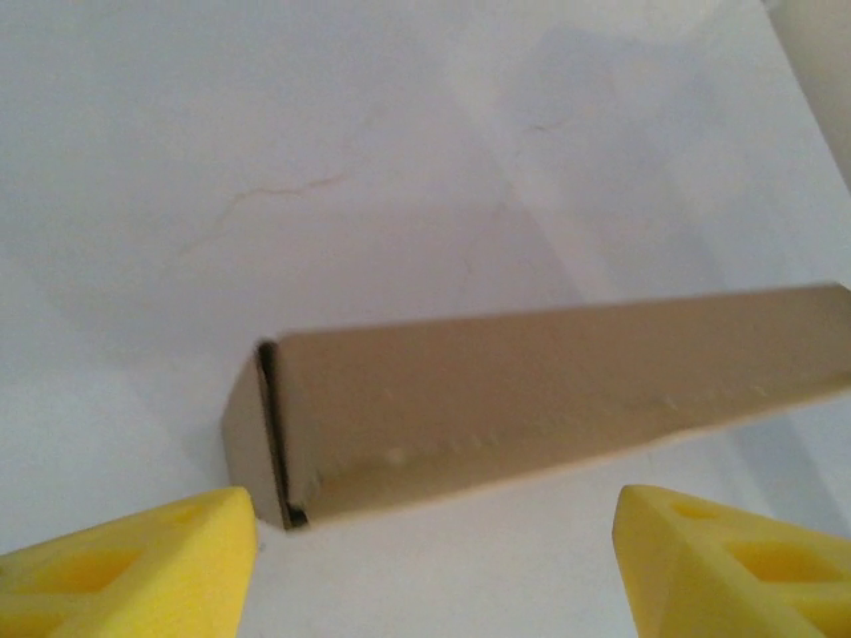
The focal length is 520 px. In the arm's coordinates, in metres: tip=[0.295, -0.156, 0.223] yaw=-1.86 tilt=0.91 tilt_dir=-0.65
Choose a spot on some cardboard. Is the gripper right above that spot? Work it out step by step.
Cardboard: pixel (364, 419)
Spot straight below the gripper: (357, 517)
Error right in the picture ≈ -0.005 m
Error up in the picture ≈ 0.023 m
Picture right, in the arm's axes = (cos(yaw), sin(yaw)) = (cos(-1.86), sin(-1.86)) = (-0.285, -0.958)
Picture up, in the arm's axes = (-sin(yaw), cos(yaw)) = (0.958, -0.285)
Move = error right * picture right + error up * picture up = -0.005 * (-0.285, -0.958) + 0.023 * (0.958, -0.285) = (0.023, -0.002) m
Goal = tip + move = (0.295, -0.156) + (0.023, -0.002) = (0.318, -0.158) m
Distance to move = sqrt(0.023^2 + (-0.002)^2) = 0.023 m
Lined up (within 0.02 m)? 0.023 >= 0.02, so no
